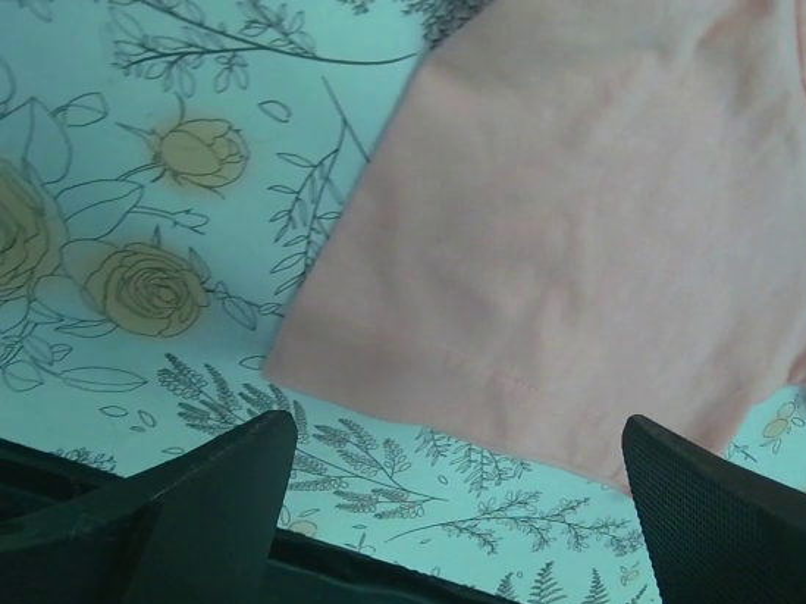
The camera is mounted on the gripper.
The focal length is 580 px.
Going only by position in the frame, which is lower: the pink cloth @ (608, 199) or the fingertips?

the fingertips

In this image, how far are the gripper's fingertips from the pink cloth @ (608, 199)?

0.083 m

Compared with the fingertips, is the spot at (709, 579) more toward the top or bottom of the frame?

bottom

